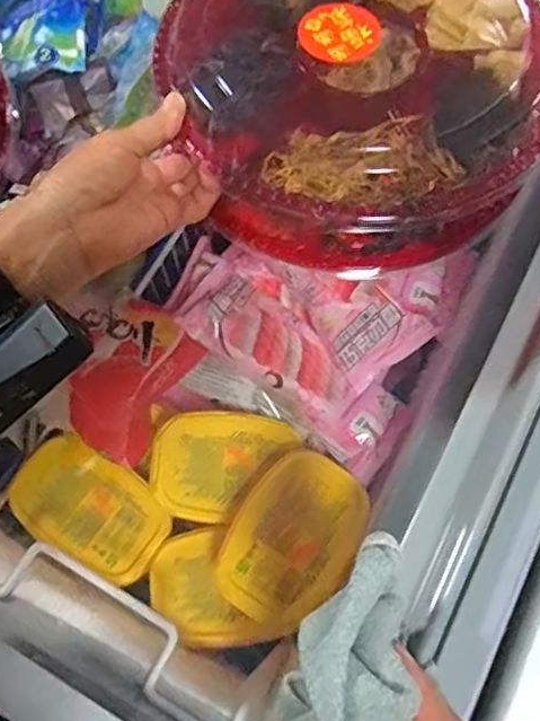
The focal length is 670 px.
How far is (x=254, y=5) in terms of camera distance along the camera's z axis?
45.6 cm

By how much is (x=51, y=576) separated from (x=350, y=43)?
0.393m

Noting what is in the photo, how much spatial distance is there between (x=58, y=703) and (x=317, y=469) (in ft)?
0.761

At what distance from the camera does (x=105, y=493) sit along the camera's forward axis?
54.4cm

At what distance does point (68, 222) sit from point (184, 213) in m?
0.088

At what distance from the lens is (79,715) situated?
387 millimetres

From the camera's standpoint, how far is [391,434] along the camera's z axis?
553mm

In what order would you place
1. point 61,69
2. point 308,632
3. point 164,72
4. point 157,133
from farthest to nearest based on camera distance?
point 61,69 → point 164,72 → point 157,133 → point 308,632

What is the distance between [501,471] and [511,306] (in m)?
0.117

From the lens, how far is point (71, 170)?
336mm

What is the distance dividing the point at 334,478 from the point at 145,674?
0.615 feet

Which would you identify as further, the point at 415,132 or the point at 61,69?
the point at 61,69

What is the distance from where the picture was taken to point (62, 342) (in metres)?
0.304

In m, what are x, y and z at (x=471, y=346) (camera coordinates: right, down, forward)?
(0.144, -0.010, 0.485)

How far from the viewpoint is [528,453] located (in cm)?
41.3

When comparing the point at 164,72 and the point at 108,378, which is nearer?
the point at 164,72

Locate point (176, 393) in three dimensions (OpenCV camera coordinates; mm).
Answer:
(-85, 29, 610)

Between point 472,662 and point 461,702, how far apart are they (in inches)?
0.85

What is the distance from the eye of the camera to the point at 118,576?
52.9 cm

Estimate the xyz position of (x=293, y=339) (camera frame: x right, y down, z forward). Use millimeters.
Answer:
(19, -18, 551)

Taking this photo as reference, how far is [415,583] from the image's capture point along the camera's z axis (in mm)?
399

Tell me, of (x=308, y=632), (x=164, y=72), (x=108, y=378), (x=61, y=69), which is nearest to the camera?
(x=308, y=632)

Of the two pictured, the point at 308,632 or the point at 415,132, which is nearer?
the point at 308,632
